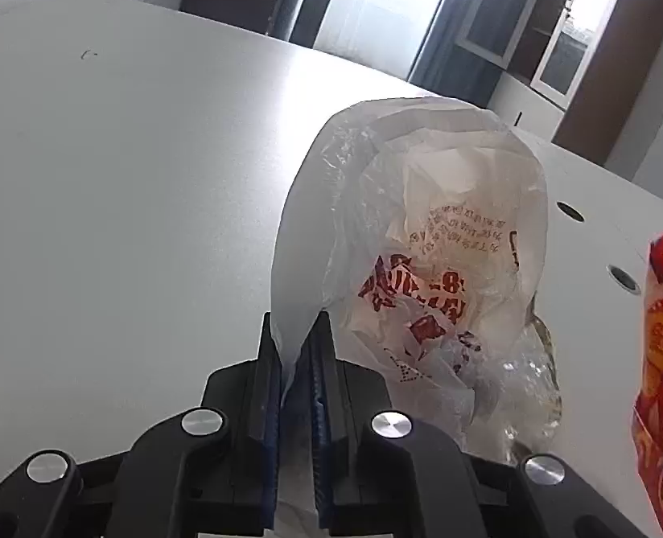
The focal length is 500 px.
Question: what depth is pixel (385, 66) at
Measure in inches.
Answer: 134.5 inches

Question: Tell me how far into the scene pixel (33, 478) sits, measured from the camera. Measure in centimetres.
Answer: 6.4 centimetres

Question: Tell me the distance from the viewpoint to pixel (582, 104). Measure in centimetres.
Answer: 223.1 centimetres

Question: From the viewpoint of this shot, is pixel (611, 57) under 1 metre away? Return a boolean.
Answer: False

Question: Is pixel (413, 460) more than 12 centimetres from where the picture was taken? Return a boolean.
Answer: False

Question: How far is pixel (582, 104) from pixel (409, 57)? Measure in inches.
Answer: 60.1 inches

